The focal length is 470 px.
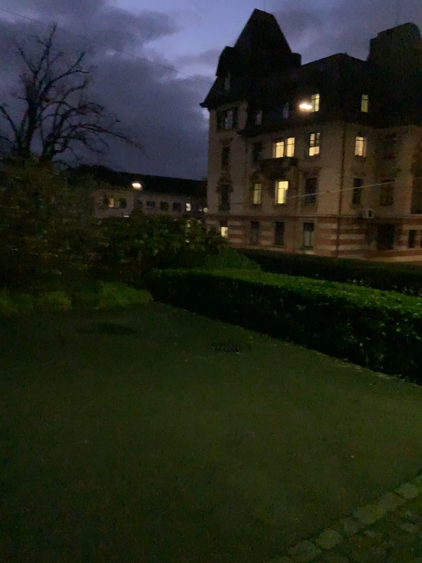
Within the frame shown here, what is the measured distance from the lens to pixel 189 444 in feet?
10.9

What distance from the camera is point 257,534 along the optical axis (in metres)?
2.39

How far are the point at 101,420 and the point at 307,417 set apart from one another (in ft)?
5.51

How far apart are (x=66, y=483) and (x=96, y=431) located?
702mm

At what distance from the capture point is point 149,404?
159 inches

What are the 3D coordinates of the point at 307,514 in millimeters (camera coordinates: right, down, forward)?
(534, 1308, 2564)

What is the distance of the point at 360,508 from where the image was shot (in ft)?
8.66

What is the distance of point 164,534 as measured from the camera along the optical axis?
7.70ft

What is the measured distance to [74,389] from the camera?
14.1 ft

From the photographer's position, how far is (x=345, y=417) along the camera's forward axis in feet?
12.8

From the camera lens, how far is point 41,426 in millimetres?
3492

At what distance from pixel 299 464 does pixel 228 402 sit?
115 cm

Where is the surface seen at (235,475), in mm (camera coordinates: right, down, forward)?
(157, 1252, 2941)

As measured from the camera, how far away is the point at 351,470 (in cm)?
305

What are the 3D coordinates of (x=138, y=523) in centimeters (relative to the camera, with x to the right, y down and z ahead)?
(-37, 128, 243)
